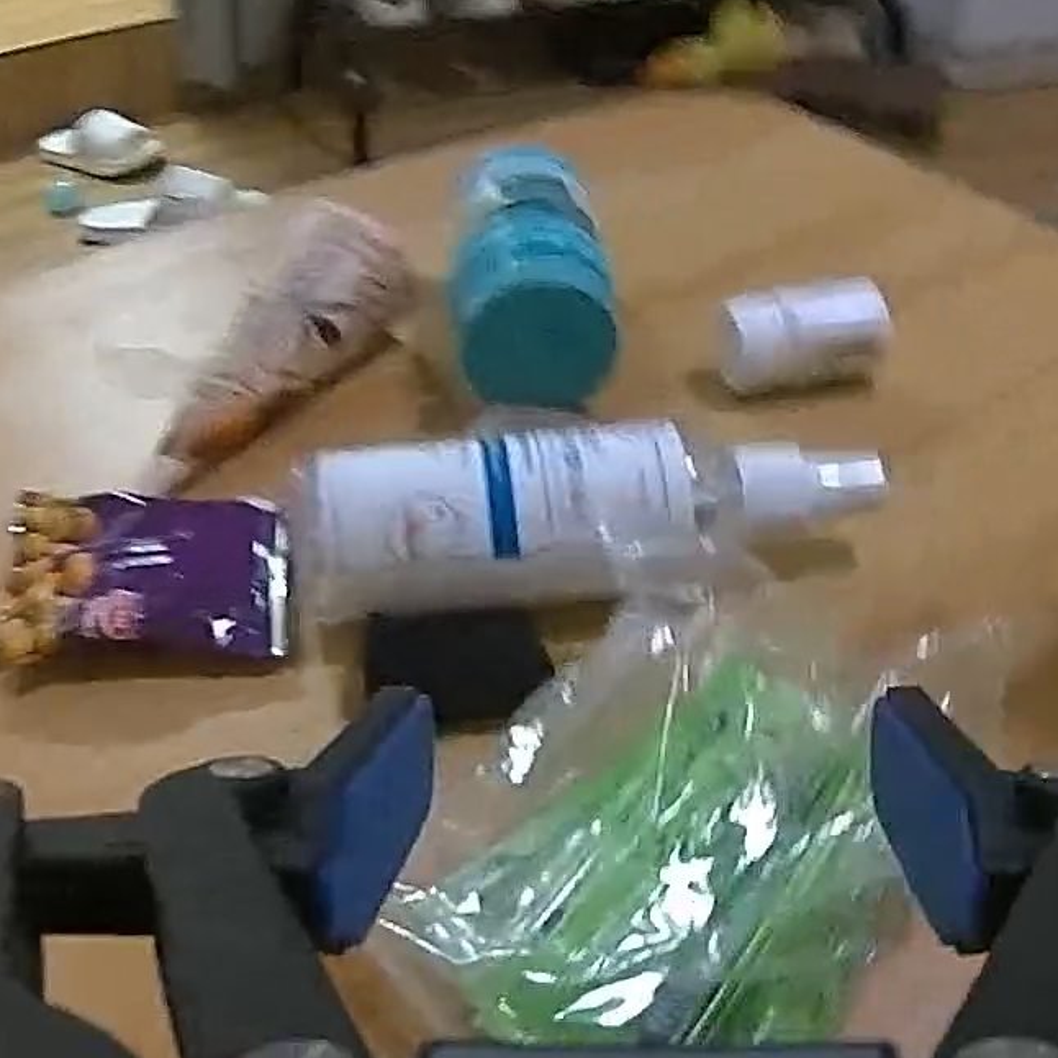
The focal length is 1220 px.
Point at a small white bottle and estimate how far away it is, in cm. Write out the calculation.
Pixel: (809, 338)
Edges: (719, 350), (892, 324)
Size in pixels = √((892 - 719)² + (350 - 324)²) = 175 px
Physical size ≈ 5.1 cm
Depth = focal length · physical size / size in pixels = 1220 · 5.1 / 175 = 35.6 cm
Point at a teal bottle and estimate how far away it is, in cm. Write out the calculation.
Pixel: (531, 289)
Edges: (446, 278), (614, 278)
Size in pixels = 614 - 446 = 168 px
Physical size ≈ 4.6 cm
Depth = focal length · physical size / size in pixels = 1220 · 4.6 / 168 = 33.4 cm
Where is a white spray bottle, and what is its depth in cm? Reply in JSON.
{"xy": [539, 510], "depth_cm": 25.0}
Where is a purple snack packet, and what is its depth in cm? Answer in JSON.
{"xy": [146, 600], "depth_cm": 24.8}
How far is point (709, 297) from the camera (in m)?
0.390
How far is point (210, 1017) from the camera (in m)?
0.064
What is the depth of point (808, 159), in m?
0.493
